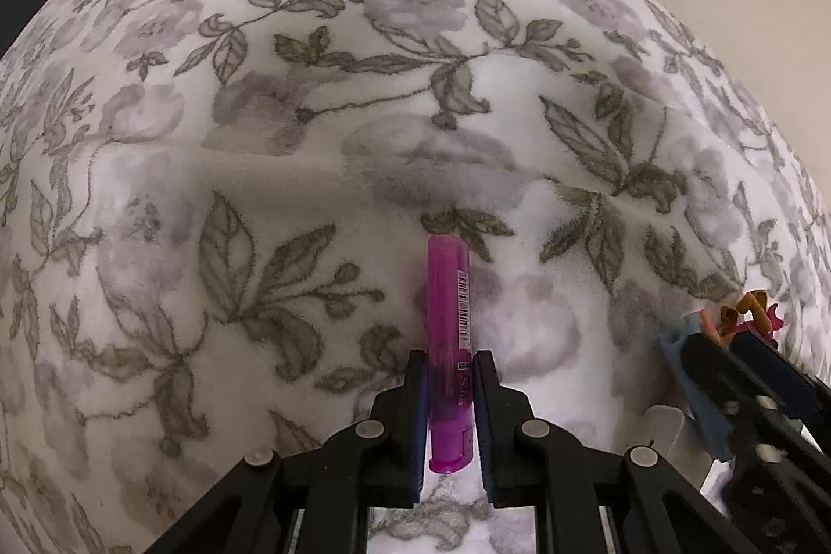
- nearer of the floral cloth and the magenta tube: magenta tube
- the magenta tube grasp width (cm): 1.4
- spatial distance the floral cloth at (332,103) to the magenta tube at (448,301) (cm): 10.0
